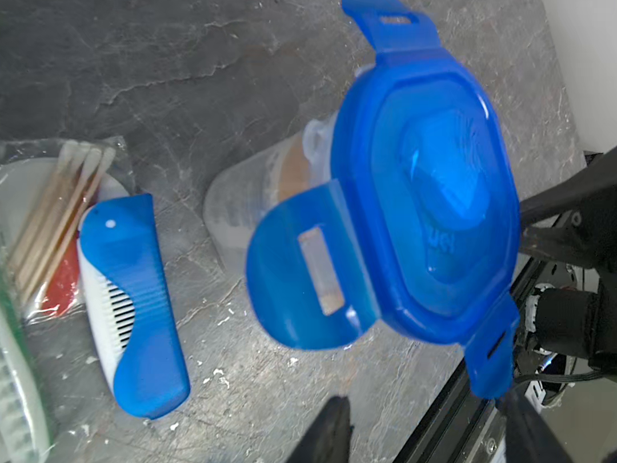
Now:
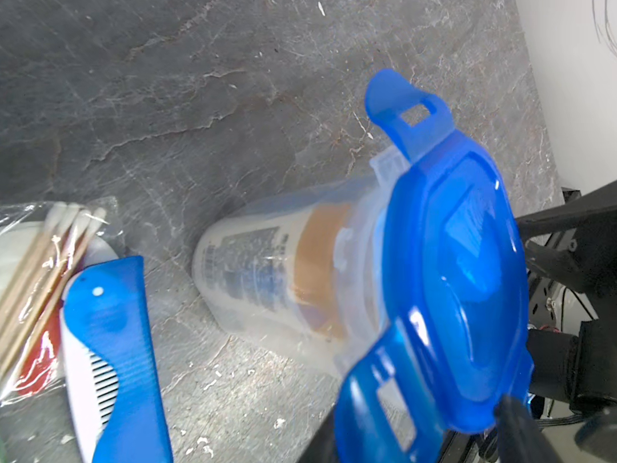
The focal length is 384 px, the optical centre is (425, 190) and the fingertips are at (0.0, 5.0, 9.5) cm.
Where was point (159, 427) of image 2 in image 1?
[175, 354]
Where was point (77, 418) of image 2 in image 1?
[99, 340]
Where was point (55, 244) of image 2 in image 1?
[69, 178]
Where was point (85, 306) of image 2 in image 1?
[100, 237]
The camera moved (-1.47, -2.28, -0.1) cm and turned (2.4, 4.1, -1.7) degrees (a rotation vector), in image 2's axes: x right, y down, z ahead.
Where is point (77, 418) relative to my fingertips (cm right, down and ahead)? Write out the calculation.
Match in image 1: (99, 340)
Lens distortion: small
Corrected for the turn = (99, 340) rotated by (-2.4, -4.1, 1.7) degrees = (37, 359)
Shift in y = 359 - 418 = -59 px
Pixels from centre = 359 - 190 = 169 px
Depth = (focal length * move down - pixels from centre * move ahead) / shift = (384 * (-2.28) - 169 * (-0.1)) / (-59) = (-875.52 - (-16.9)) / (-59) = -858.62 / (-59) = 14.6 cm
Right of the camera ≈ -13.3 cm
Down from the camera ≈ 8.1 cm
Offset = (right, down, depth) - fingertips = (-13.3, 8.1, 14.6) - (0.0, 5.0, 9.5) = (-13.3, 3.1, 5.1) cm
Between the fingers? no
